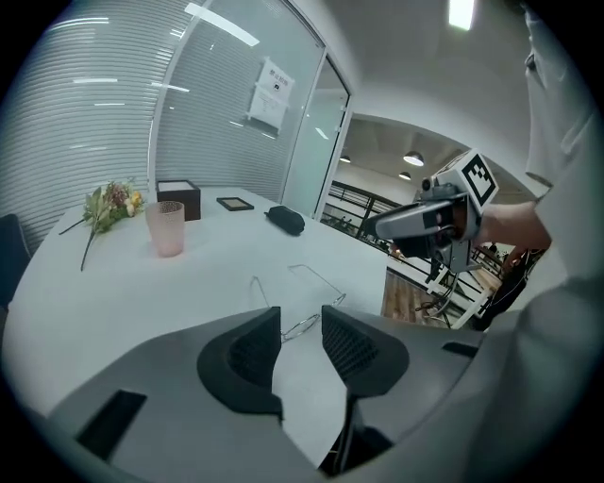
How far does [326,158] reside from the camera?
1922 mm

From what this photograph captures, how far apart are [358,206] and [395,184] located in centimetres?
227.0

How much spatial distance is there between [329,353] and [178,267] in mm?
287

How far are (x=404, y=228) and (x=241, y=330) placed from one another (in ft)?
0.611

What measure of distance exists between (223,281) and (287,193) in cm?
140.0

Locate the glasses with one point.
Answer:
(304, 324)

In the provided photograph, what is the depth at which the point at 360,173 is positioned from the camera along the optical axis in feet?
13.018

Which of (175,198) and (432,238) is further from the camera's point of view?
(175,198)

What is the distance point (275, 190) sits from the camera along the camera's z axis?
1.324m

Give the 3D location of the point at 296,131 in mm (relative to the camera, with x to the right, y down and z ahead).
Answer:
(-48, -1028, 1164)

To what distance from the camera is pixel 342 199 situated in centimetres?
256.5

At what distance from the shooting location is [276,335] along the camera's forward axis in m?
0.086

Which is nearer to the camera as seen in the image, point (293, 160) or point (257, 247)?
point (257, 247)

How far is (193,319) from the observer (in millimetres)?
153

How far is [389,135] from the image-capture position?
9.241 ft

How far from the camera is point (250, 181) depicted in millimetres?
1041

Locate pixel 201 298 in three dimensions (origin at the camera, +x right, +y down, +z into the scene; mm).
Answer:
(-155, 92, 185)

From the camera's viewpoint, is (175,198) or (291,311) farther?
(175,198)
